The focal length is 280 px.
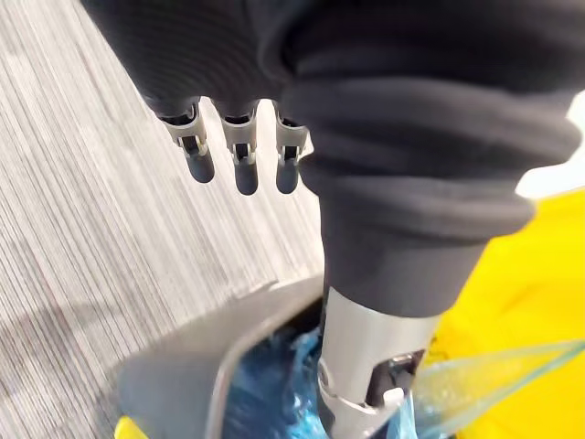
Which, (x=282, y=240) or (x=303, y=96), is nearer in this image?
(x=303, y=96)

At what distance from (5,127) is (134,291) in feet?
1.04

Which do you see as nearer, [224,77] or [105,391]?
[224,77]

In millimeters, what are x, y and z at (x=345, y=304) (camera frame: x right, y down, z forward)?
(16, 27, 98)

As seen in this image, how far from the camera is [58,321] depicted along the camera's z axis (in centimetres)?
39.7

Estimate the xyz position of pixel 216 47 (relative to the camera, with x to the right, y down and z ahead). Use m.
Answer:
(-0.021, -0.045, 0.069)

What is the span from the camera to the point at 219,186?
0.62m

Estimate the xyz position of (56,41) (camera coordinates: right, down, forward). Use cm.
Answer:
(-43.5, -33.5, 48.9)

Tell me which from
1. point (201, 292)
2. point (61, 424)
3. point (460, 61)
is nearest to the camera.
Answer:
point (460, 61)

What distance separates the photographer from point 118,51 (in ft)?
0.26

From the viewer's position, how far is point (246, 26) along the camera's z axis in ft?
0.20

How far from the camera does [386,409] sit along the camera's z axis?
5.10 inches

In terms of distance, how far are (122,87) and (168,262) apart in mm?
354

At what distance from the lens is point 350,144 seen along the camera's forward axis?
0.204 ft

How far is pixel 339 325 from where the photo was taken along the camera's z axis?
4.18 inches

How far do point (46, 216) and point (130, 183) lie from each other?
13.0 centimetres

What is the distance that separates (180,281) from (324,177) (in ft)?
1.68

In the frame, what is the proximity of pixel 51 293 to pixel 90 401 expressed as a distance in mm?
166

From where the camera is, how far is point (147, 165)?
532mm

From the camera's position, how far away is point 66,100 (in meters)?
0.48

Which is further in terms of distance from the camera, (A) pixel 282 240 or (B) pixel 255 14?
(A) pixel 282 240

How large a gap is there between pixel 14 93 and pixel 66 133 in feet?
0.29

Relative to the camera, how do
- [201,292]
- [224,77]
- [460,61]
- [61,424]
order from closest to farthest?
[460,61]
[224,77]
[61,424]
[201,292]
